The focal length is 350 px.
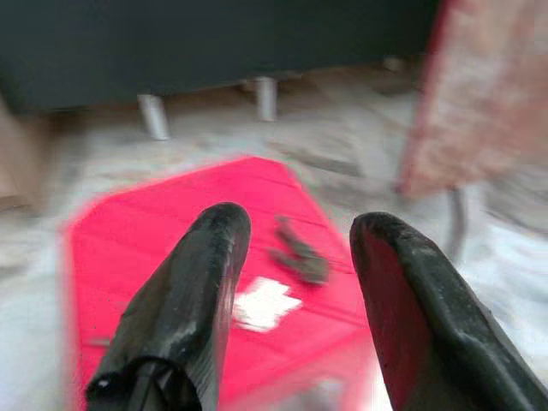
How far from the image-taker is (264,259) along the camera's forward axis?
33.1 centimetres

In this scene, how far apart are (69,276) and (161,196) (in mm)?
124

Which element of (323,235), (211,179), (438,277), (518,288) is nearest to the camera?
(438,277)

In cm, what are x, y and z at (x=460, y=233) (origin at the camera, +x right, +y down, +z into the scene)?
(45.4, 7.9, 80.8)

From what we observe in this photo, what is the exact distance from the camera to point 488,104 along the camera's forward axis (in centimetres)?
57.8

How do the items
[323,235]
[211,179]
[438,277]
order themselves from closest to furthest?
[438,277], [323,235], [211,179]

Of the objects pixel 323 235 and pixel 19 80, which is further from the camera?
pixel 19 80

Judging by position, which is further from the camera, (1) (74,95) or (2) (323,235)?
(1) (74,95)

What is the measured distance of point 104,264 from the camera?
0.33 metres

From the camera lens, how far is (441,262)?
0.220 ft

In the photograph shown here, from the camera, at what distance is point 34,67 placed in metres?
0.86

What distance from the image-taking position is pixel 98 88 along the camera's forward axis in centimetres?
94.0

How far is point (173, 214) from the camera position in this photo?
37.5cm

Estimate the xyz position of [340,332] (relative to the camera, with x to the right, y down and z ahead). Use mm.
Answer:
(58, 109, 280)

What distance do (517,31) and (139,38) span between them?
0.82 metres

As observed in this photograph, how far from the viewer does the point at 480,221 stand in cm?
94.7

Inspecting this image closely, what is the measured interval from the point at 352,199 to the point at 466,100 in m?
0.48

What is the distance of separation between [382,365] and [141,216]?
1.115 feet

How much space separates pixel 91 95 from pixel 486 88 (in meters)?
0.94

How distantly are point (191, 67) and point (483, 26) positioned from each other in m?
0.74

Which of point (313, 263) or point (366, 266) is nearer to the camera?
point (366, 266)

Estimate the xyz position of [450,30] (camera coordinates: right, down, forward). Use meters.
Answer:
(0.252, -0.235, 0.470)

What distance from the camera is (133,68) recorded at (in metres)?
0.93
